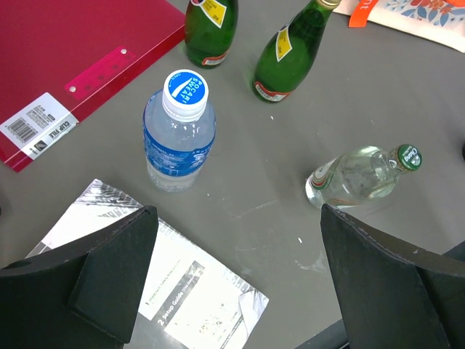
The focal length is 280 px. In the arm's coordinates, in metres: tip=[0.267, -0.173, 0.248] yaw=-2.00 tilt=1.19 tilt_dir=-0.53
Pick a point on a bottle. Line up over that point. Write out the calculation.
Bottle: pixel (178, 120)
Where the gripper would land: (196, 243)
Offset right in the image ≈ -0.034 m
Offset up in the image ≈ 0.069 m
Image right, in the arm's axes = (cos(yaw), sin(yaw)) = (cos(-2.00), sin(-2.00)) = (-0.416, -0.909)
Image up, in the arm's axes = (-sin(yaw), cos(yaw)) = (0.909, -0.416)
Move = offset right × image right + offset up × image up = -0.034 × (-0.416, -0.909) + 0.069 × (0.909, -0.416) = (0.077, 0.002) m
New position = tip + move = (0.267, -0.173) + (0.077, 0.002) = (0.344, -0.171) m
Distance to move = √(0.077² + 0.002²) = 0.077 m
Lined up before moving (within 0.02 m)? 0.077 ≥ 0.02, so no
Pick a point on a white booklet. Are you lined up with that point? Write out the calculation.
White booklet: pixel (197, 305)
Where the gripper would land: (196, 243)
Offset right in the image ≈ 0.004 m
Offset up in the image ≈ -0.073 m
Image right, in the arm's axes = (cos(yaw), sin(yaw)) = (cos(-2.00), sin(-2.00)) = (-0.416, -0.909)
Image up, in the arm's axes = (-sin(yaw), cos(yaw)) = (0.909, -0.416)
Move = offset right × image right + offset up × image up = 0.004 × (-0.416, -0.909) + (-0.073) × (0.909, -0.416) = (-0.068, 0.027) m
New position = tip + move = (0.267, -0.173) + (-0.068, 0.027) = (0.199, -0.146) m
Distance to move = √((-0.068)² + 0.027²) = 0.073 m
Lined up (within 0.02 m)? 0.073 ≥ 0.02, so no
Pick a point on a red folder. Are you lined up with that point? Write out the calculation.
Red folder: pixel (71, 54)
Where the gripper would land: (196, 243)
Offset right in the image ≈ -0.181 m
Offset up in the image ≈ 0.240 m
Image right, in the arm's axes = (cos(yaw), sin(yaw)) = (cos(-2.00), sin(-2.00)) = (-0.416, -0.909)
Image up, in the arm's axes = (-sin(yaw), cos(yaw)) = (0.909, -0.416)
Move = offset right × image right + offset up × image up = -0.181 × (-0.416, -0.909) + 0.240 × (0.909, -0.416) = (0.293, 0.065) m
New position = tip + move = (0.267, -0.173) + (0.293, 0.065) = (0.560, -0.108) m
Distance to move = √(0.293² + 0.065²) = 0.300 m
Lined up (within 0.02 m)? 0.300 ≥ 0.02, so no
